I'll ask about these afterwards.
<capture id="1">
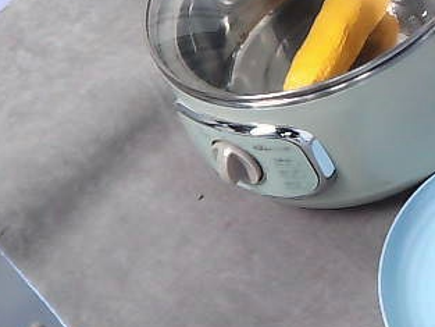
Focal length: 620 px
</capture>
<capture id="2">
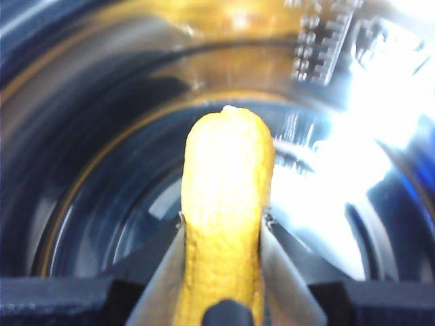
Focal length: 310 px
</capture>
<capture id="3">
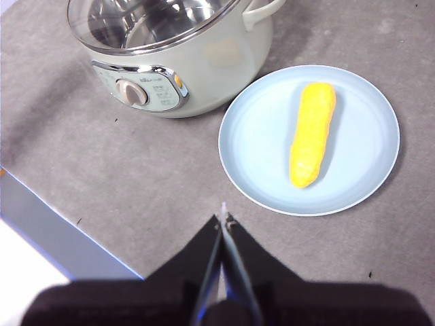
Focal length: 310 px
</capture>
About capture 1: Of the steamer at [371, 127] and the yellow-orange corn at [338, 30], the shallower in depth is the steamer.
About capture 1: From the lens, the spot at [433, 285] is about thirty-nine centimetres away.
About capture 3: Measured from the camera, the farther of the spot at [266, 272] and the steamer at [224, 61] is the steamer at [224, 61].
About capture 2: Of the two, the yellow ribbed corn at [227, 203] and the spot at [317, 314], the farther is the yellow ribbed corn at [227, 203].
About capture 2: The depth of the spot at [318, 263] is nine centimetres.
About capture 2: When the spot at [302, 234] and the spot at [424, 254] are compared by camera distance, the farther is the spot at [302, 234].
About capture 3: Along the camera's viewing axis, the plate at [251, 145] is thirty-eight centimetres out.
